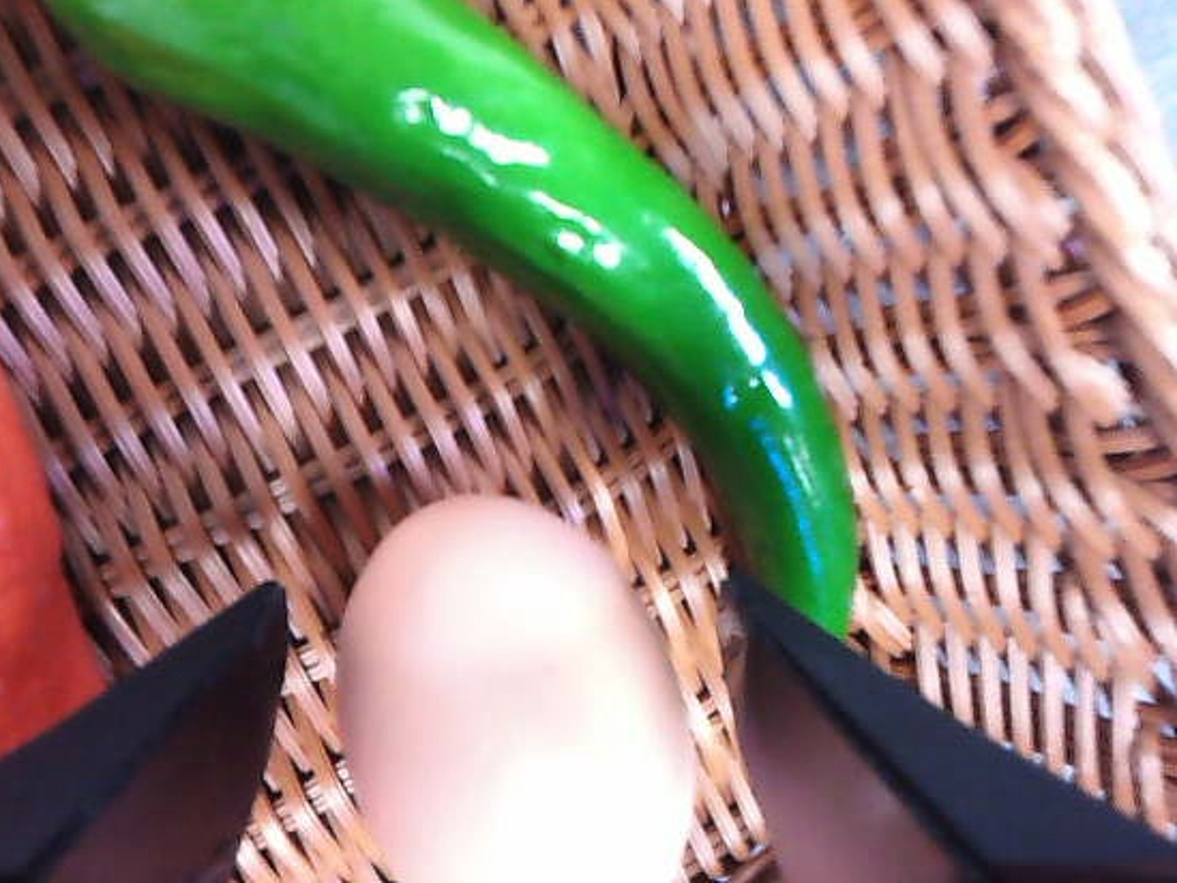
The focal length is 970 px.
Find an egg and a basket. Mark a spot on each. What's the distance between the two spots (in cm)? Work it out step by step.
Egg: at (517, 738), depth: about 11.3 cm
Basket: at (869, 48), depth: about 11.9 cm
Difference across the image: about 9.2 cm
Depth difference = 11.9 - 11.3 = 0.6 cm
Straight-line distance = sqrt(difference across the image^2 + depth difference^2) = sqrt(9.2^2 + 0.6^2) = 9.2 cm
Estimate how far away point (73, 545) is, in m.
0.137
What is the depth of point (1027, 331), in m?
0.123
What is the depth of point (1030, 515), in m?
0.136
